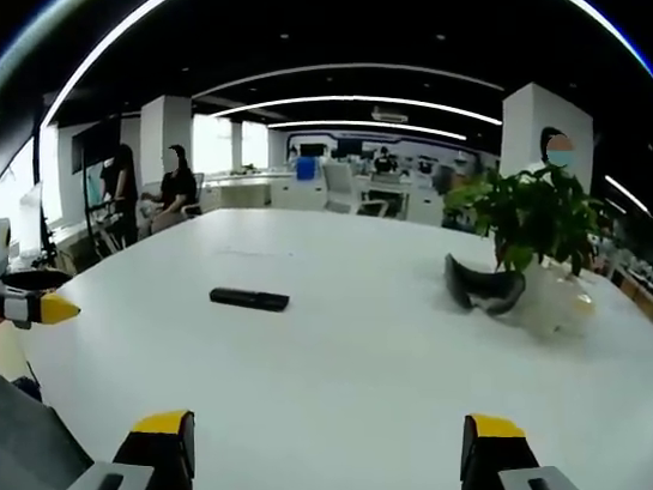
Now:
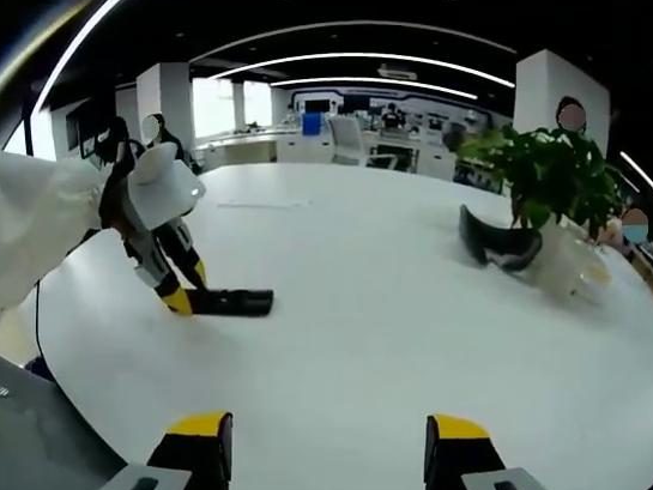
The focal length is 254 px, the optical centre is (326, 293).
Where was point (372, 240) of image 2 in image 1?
[360, 290]
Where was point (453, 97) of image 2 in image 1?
[443, 139]
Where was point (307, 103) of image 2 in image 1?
[302, 146]
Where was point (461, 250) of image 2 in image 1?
[446, 297]
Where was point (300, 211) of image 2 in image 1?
[292, 260]
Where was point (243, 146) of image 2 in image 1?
[239, 188]
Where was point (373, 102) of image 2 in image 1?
[365, 146]
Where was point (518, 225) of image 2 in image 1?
[502, 269]
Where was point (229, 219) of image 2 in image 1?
[223, 265]
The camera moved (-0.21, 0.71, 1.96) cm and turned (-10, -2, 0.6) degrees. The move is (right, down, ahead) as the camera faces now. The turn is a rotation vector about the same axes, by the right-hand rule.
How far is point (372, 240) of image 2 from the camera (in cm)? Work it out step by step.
Same point in image 1: (360, 290)
Lens distortion: small
Corrected for the turn = (360, 290) rotated by (10, 2, -0.6) degrees = (370, 245)
Parallax in y = 245 - 240 = 5 px, too small to triangulate
Depth ≈ 44.6 cm
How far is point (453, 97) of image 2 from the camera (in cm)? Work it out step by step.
Same point in image 1: (443, 139)
Lens distortion: too large to triangulate
Depth ≈ 349.8 cm
